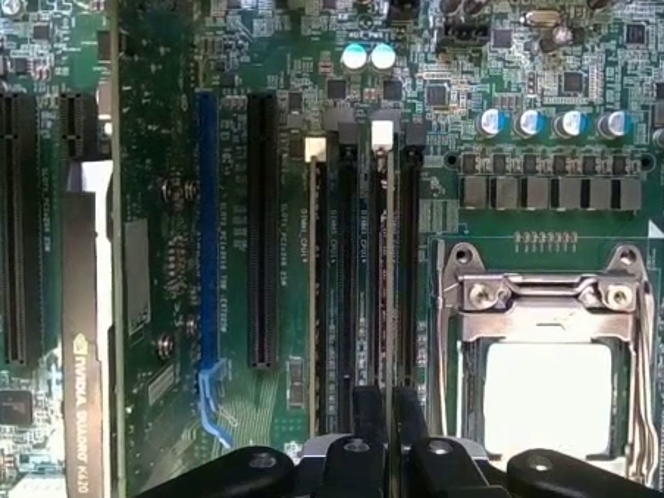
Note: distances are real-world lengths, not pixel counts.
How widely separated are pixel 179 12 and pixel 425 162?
89 millimetres

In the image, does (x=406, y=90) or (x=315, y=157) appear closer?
(x=315, y=157)

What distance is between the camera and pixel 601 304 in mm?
192

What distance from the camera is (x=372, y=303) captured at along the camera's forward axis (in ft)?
0.64

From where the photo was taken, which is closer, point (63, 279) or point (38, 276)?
point (63, 279)

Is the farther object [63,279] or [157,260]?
[157,260]

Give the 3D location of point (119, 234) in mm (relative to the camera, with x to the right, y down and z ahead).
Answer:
(-46, -3, 126)

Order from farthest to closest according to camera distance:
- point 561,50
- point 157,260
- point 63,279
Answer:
point 561,50
point 157,260
point 63,279

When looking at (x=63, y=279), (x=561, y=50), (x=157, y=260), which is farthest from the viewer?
(x=561, y=50)

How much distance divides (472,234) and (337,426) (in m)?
0.08

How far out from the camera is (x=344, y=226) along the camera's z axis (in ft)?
0.62

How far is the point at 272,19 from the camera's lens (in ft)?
0.62

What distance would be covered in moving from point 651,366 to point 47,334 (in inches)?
8.19

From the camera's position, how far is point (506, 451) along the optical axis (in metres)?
0.20

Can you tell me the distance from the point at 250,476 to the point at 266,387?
106mm

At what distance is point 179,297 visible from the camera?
168 millimetres

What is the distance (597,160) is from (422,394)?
9.9 centimetres

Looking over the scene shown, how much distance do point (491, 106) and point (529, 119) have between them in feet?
0.05

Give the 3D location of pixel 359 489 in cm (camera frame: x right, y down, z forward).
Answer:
(0.4, 3.8, 9.2)

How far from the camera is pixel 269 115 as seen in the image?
7.34 inches

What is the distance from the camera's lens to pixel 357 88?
0.19 m

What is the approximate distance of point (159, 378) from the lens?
0.15 metres

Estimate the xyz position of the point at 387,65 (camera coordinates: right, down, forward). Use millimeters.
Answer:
(18, -59, 182)
